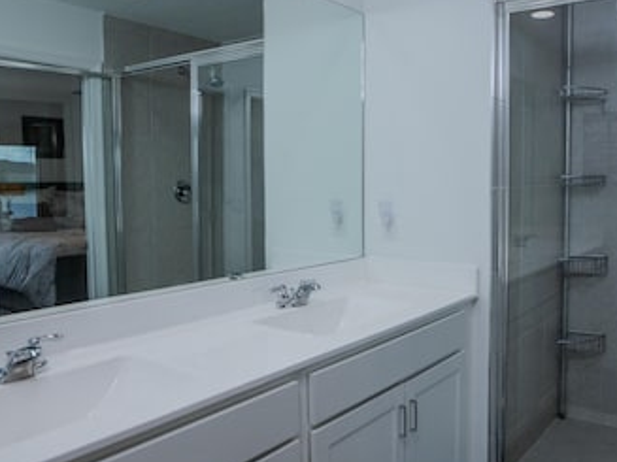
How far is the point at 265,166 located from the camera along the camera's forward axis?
226 centimetres

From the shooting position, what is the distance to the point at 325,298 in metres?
2.23

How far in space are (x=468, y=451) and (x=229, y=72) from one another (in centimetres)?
172

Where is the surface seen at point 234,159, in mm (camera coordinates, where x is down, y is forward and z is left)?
(-258, 2141, 250)

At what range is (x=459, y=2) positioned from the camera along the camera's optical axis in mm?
2193

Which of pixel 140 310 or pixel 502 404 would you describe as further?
pixel 502 404

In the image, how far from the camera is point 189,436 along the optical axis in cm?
122

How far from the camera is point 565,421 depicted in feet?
8.25

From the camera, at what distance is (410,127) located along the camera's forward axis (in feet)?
7.75

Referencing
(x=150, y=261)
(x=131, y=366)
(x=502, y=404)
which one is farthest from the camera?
(x=502, y=404)

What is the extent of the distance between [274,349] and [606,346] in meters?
1.63

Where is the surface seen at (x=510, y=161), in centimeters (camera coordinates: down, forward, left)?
(-28, 221, -81)

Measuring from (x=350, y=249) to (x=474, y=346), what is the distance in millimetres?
676

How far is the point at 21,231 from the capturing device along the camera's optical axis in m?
1.63

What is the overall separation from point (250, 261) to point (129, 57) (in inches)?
31.1

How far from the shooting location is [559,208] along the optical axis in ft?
8.09

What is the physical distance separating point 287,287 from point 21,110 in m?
1.02

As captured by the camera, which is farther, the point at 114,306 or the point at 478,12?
the point at 478,12

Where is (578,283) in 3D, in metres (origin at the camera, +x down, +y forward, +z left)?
(0.25, 2.51, -1.25)

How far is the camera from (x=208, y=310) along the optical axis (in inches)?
78.4

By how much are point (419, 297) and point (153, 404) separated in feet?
4.03

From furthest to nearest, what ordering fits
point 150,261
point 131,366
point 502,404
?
point 502,404, point 150,261, point 131,366

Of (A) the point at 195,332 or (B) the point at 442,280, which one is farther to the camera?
(B) the point at 442,280
